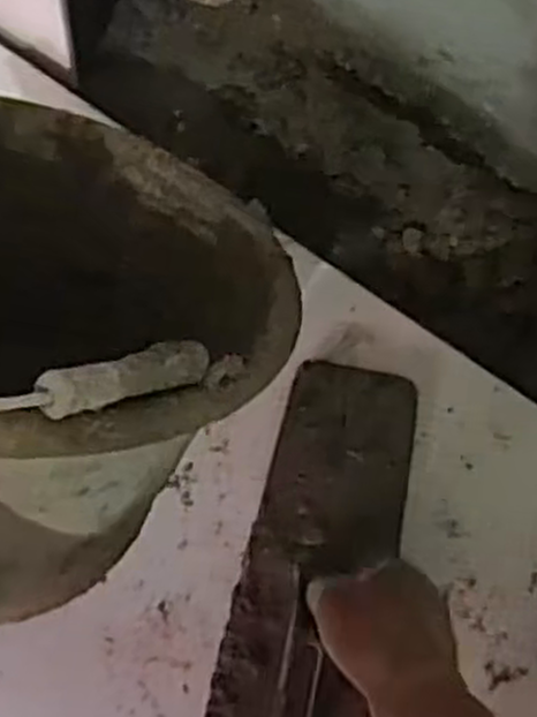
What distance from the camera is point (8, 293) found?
57.0 cm

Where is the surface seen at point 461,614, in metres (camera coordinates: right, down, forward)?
(0.137, 0.181, 0.663)

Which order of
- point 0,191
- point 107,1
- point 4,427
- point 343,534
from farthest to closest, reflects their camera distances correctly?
point 107,1, point 343,534, point 0,191, point 4,427

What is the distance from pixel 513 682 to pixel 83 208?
440 mm

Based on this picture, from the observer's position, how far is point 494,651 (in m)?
0.659

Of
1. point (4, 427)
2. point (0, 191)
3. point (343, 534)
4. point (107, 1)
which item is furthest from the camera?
point (107, 1)

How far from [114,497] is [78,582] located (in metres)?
0.088

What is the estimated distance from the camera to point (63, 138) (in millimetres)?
562

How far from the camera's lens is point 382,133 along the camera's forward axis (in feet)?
2.179

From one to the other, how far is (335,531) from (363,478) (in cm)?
4.1

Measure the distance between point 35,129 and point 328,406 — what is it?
27.3 cm

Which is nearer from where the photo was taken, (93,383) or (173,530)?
(93,383)

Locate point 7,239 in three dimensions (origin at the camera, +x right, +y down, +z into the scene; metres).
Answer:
(-0.158, -0.073, 0.564)

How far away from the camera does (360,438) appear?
658 mm

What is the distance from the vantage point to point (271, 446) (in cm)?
67.1

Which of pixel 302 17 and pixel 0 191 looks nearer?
pixel 0 191

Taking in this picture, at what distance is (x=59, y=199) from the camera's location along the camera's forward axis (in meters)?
0.570

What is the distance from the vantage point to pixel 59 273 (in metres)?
0.578

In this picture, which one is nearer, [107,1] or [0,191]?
[0,191]

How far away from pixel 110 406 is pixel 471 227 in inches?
15.34

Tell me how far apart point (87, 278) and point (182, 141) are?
0.662ft

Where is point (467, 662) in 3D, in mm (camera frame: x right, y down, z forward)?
(140, 211, 658)

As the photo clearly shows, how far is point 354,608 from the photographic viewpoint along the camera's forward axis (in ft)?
1.642
